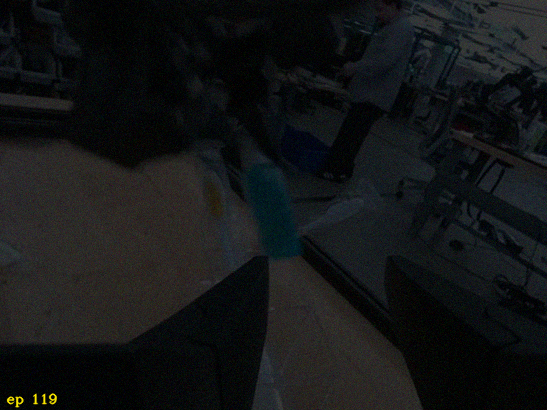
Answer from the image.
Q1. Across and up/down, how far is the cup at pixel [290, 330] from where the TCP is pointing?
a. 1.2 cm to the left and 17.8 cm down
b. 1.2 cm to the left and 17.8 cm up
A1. a

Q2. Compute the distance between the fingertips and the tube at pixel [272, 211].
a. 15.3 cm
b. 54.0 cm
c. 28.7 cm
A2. a

